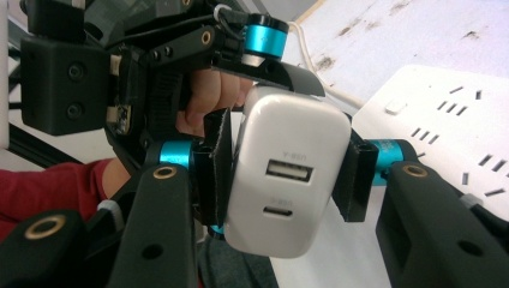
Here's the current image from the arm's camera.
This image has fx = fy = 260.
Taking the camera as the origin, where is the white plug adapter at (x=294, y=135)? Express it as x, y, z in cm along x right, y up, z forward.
(1.3, 0.3, 8.4)
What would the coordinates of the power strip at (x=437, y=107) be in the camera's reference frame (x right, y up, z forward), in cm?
(12.5, 2.5, 17.6)
